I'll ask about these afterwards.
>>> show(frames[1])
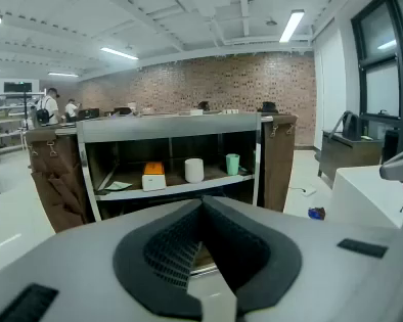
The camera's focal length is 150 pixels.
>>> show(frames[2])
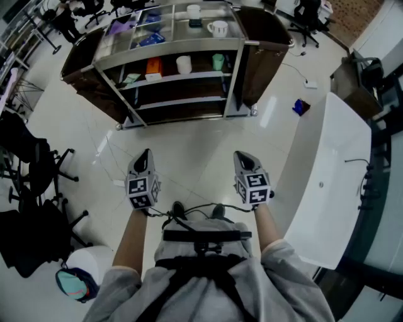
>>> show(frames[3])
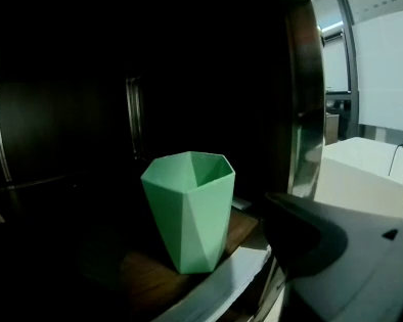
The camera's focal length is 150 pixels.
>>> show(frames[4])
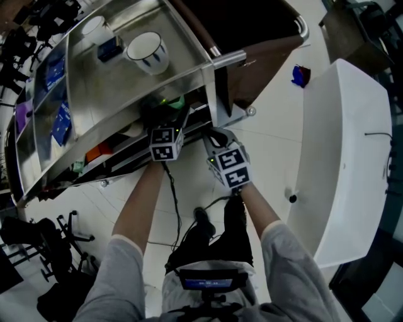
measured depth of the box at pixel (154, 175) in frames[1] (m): 0.62
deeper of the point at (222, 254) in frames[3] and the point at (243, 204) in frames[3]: point at (243, 204) in frames[3]
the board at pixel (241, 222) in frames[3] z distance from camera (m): 0.18
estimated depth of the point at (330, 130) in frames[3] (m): 1.37
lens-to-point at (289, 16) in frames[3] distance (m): 0.09
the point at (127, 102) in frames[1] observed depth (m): 4.26
